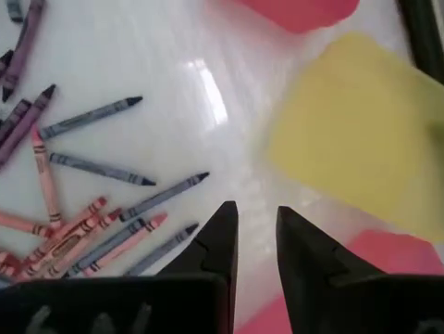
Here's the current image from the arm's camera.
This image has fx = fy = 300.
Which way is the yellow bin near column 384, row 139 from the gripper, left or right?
right
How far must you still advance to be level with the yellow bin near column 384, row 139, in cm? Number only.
20.4
